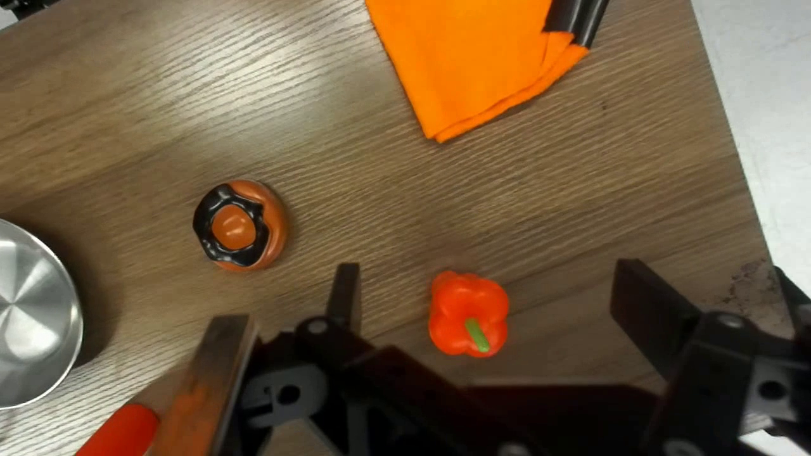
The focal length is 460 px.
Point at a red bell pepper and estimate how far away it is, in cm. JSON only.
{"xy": [469, 310], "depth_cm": 27.2}
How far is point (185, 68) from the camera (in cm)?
30.3
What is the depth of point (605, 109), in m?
0.300
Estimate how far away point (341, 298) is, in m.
0.132
